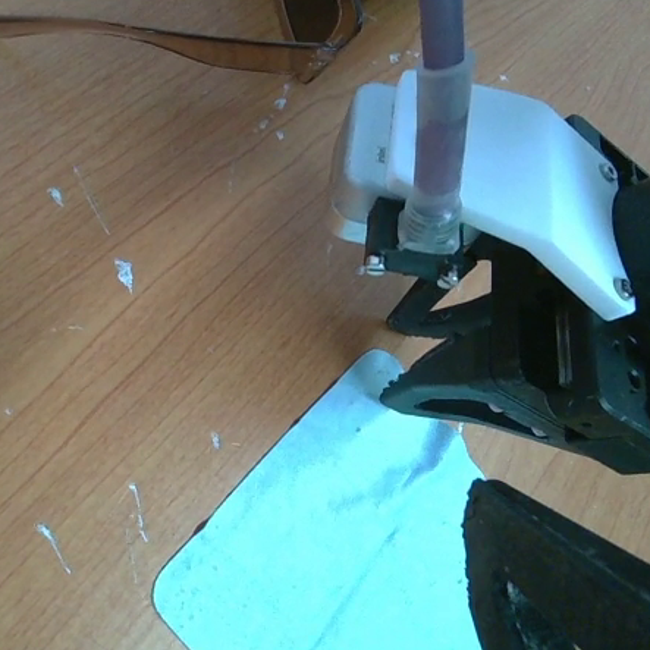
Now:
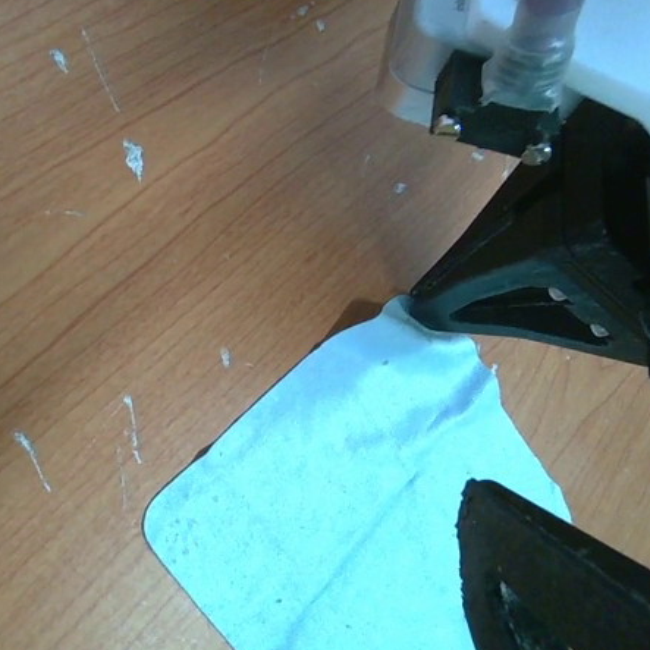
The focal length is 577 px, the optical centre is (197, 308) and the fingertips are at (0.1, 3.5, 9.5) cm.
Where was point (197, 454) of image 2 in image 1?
[196, 529]
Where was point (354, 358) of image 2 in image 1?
[330, 429]
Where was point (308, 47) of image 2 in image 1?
[271, 155]
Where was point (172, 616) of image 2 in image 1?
out of view
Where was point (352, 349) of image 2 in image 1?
[328, 421]
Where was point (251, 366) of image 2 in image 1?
[239, 445]
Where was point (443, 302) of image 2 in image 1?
[405, 399]
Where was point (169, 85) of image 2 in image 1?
[151, 205]
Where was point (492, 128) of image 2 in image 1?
[410, 263]
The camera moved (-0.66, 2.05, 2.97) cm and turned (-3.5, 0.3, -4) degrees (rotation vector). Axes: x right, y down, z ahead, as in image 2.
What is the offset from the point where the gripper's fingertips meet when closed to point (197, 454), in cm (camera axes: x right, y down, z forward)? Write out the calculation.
In image 1: (196, 529)
Lens distortion: small
With the camera's turn undone = (196, 529) rotated by (3.5, -0.3, 4) degrees = (179, 489)
Parallax in y = 489 - 454 = 35 px
Pixels from centre = 489 - 308 = 181 px
Depth = (focal length * move down - pixels from centre * move ahead) / parallax = (577 * 2.05 - 181 * 2.97) / 35 = (1182.85 - 537.57) / 35 = 645.28 / 35 = 18.4 cm
Right of the camera = (x - centre x) * depth / focal length = (197 - 197) * 18.4 / 577 = 0.0 cm
Down from the camera = (y - centre y) * depth / focal length = (454 - 308) * 18.4 / 577 = 4.7 cm
Offset = (right, down, depth) - fingertips = (0.0, 4.7, 18.4) - (0.1, 3.5, 9.5) = (-0.1, 1.2, 8.9) cm
Would the fingertips close on that exact spot? no
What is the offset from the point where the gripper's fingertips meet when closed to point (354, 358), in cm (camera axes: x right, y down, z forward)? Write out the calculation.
In image 1: (330, 429)
Lens distortion: small
With the camera's turn undone = (330, 429) rotated by (3.5, -0.3, 4) degrees = (318, 401)
Parallax in y = 401 - 358 = 43 px
Pixels from centre = 401 - 308 = 93 px
Depth = (focal length * move down - pixels from centre * move ahead) / parallax = (577 * 2.05 - 93 * 2.97) / 43 = (1182.85 - 276.21) / 43 = 906.64 / 43 = 21.1 cm
Right of the camera = (x - centre x) * depth / focal length = (354 - 197) * 21.1 / 577 = 5.7 cm
Down from the camera = (y - centre y) * depth / focal length = (358 - 308) * 21.1 / 577 = 1.8 cm
Offset = (right, down, depth) - fingertips = (5.7, 1.8, 21.1) - (0.1, 3.5, 9.5) = (5.6, -1.7, 11.6) cm
Would the fingertips close on that exact spot? no
